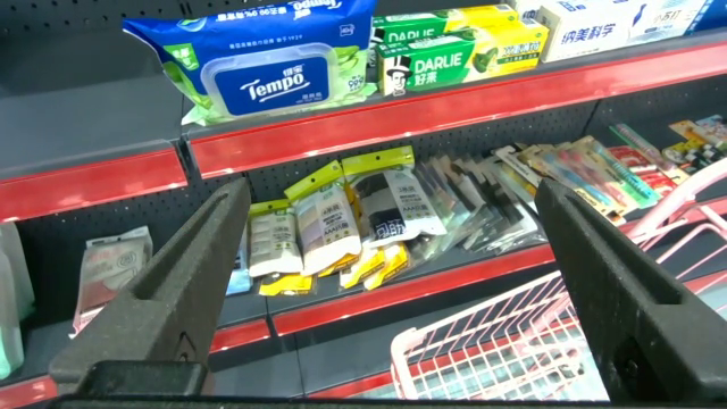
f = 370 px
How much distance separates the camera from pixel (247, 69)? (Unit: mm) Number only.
291
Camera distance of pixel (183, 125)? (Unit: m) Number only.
0.356
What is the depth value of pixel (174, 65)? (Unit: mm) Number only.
286
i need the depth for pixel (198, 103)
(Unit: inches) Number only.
12.6
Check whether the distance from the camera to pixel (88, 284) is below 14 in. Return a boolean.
False
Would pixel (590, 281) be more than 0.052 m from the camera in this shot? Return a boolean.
True
